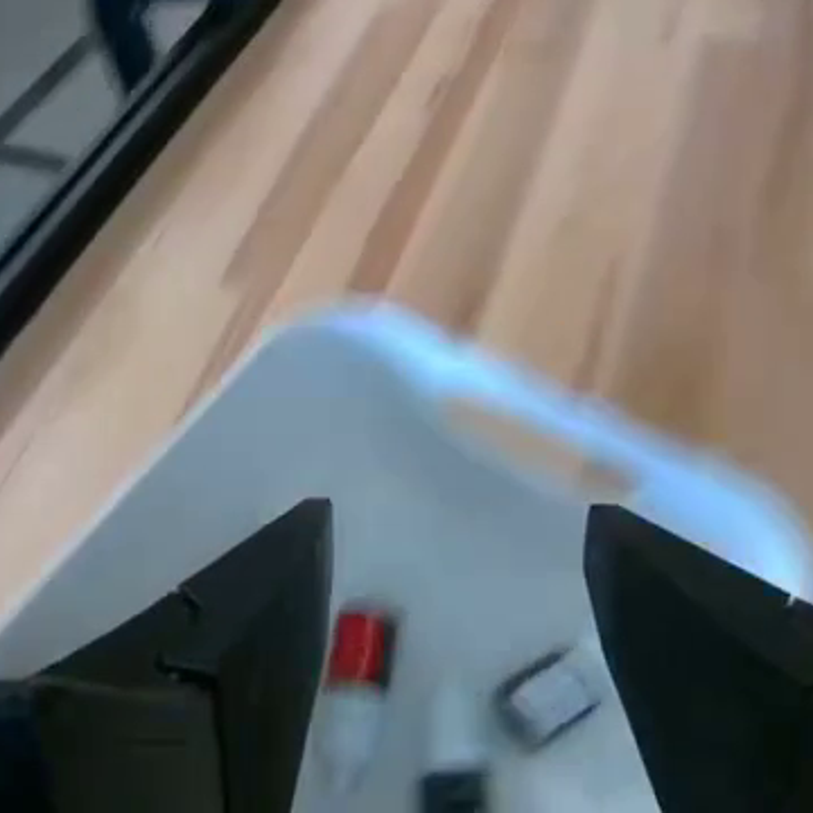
Prompt: is it lined up with the red-capped food coloring bottle within 4 centimeters or not
Reply YES or NO.
Response: NO

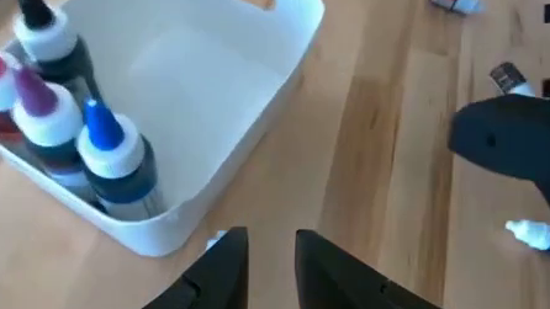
Prompt: is it lined up with the bottle at <114, 147> within 4 centimeters or not
Reply YES or NO.
Response: NO

